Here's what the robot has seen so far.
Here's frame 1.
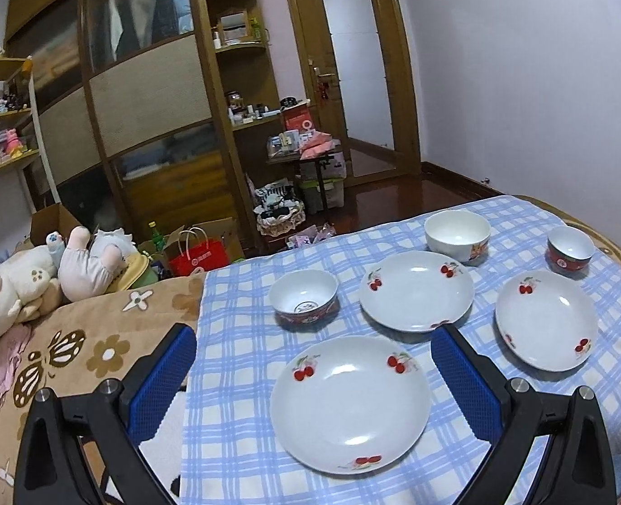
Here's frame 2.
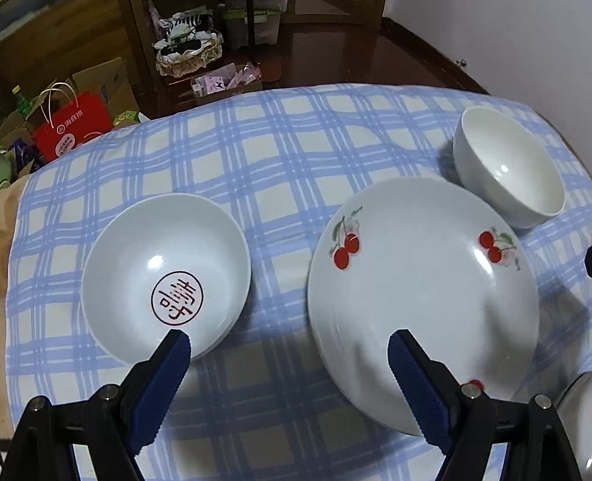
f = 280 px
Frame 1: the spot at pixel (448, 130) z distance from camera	6 ft
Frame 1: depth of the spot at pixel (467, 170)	6 ft
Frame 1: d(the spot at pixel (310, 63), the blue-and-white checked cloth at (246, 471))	7 ft
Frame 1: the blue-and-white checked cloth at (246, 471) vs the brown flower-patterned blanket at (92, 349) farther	the brown flower-patterned blanket
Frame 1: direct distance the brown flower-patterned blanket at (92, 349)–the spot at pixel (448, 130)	8 ft
